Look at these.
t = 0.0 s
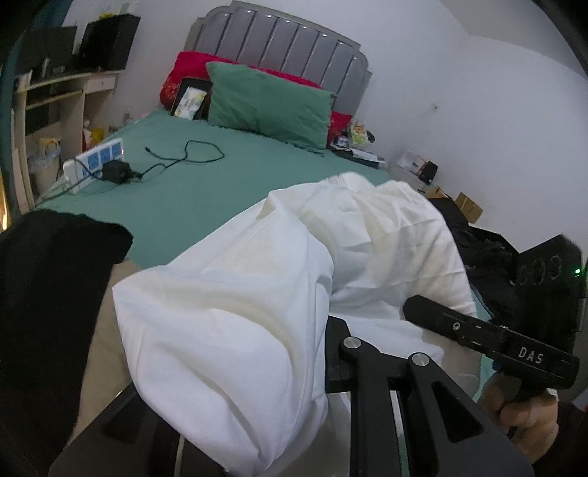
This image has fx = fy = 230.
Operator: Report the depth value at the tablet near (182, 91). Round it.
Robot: 88 centimetres
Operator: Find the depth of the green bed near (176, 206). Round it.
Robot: 37 centimetres
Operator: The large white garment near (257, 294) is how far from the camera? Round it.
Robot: 7 centimetres
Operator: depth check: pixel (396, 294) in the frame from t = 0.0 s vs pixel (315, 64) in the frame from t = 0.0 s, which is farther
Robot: Pixel (315, 64) in the frame from t = 0.0 s
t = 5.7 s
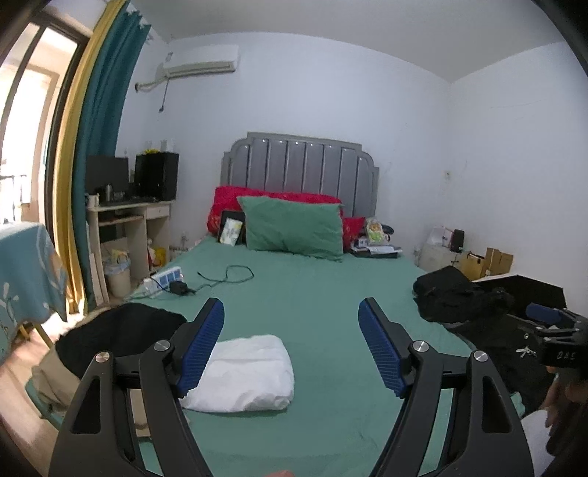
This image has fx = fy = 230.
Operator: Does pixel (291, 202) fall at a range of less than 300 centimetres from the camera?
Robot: Yes
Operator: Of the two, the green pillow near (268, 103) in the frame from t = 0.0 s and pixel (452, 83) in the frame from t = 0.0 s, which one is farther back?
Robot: Pixel (452, 83) in the frame from t = 0.0 s
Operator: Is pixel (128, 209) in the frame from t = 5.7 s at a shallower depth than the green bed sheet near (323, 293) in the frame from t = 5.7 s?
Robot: No
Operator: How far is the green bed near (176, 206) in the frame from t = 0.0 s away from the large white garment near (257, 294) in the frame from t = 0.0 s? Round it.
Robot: 37 centimetres
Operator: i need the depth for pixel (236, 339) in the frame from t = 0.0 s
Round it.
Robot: 5 centimetres
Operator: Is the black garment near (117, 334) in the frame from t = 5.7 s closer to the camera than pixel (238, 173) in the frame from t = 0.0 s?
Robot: Yes
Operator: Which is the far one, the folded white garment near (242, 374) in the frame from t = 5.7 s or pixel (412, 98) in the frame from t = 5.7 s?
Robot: Pixel (412, 98) in the frame from t = 5.7 s
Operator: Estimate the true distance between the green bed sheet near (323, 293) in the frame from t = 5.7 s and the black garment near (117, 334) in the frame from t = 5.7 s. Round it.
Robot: 74 centimetres
